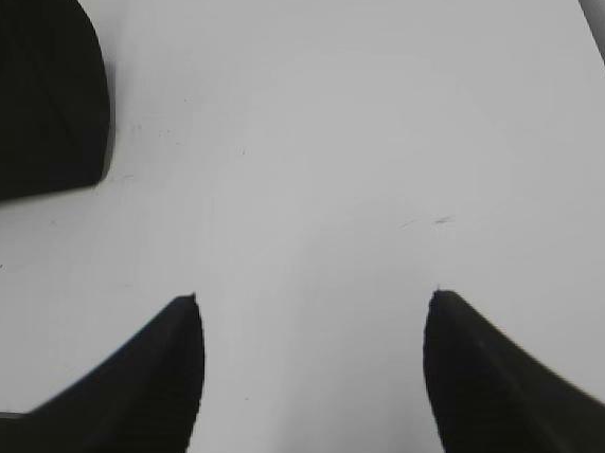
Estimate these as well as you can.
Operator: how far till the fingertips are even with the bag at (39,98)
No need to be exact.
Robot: 10 in.
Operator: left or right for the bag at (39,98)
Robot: Left.
